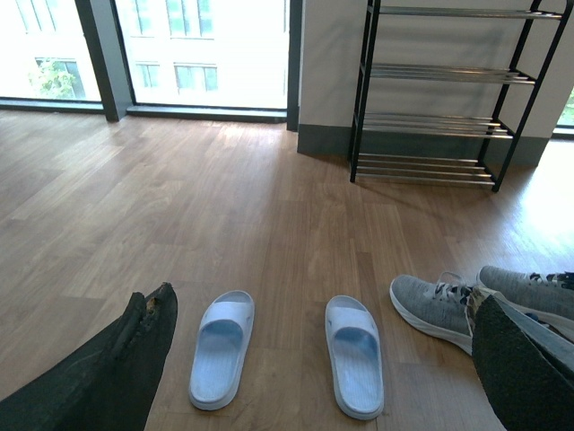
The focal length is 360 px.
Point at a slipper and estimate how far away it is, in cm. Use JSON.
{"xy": [353, 343], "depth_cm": 63.5}
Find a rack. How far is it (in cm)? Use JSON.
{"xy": [463, 171], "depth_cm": 129.1}
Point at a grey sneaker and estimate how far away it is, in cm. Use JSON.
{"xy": [431, 307], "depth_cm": 68.3}
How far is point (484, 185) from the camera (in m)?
1.195
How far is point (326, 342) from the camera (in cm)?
67.7
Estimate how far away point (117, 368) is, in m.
0.071
